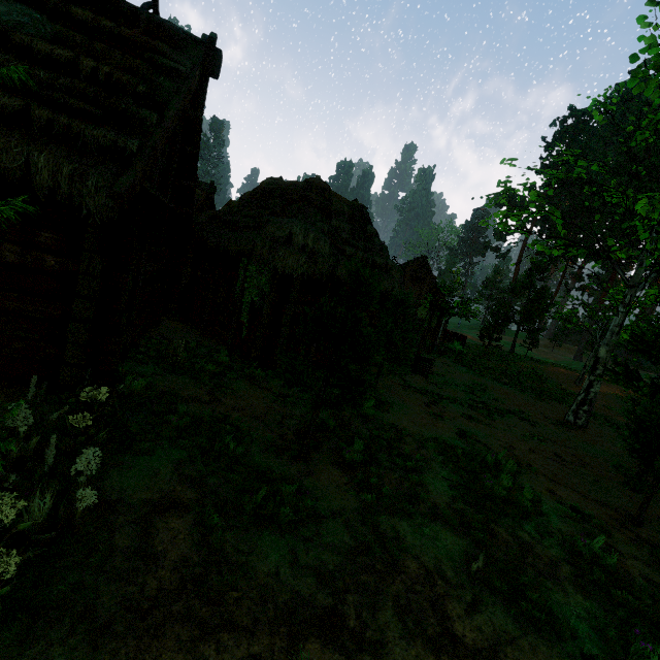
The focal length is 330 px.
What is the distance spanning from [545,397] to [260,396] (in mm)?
17128

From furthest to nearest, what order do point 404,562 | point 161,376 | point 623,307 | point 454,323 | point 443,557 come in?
1. point 454,323
2. point 623,307
3. point 161,376
4. point 443,557
5. point 404,562

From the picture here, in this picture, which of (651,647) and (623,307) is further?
(623,307)

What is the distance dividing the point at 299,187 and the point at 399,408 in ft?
28.0

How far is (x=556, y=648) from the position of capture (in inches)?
146

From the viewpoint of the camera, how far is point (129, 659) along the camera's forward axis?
102 inches

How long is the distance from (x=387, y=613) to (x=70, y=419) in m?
4.34

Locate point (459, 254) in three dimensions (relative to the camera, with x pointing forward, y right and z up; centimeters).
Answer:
(7388, 2897, 1697)

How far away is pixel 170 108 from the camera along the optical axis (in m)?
6.50

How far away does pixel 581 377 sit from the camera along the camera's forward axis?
23.6m

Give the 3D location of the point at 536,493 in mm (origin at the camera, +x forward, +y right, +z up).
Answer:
(7215, 4521, -3574)

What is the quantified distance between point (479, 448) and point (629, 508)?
11.2 feet

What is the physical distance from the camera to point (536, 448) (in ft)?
35.2

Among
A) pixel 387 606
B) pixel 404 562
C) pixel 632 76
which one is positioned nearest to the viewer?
pixel 387 606

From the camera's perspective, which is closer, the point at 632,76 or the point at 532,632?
the point at 532,632

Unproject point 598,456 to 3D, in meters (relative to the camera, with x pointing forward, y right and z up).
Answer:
(11.21, 9.13, -4.29)

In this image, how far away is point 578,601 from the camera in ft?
14.6

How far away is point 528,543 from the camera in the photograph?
5422 mm

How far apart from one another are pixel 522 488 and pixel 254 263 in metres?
9.60

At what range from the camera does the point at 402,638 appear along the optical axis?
3.35 m

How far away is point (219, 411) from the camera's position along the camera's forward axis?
6738 mm

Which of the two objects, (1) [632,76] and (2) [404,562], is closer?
(2) [404,562]

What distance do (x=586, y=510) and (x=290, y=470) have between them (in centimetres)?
632
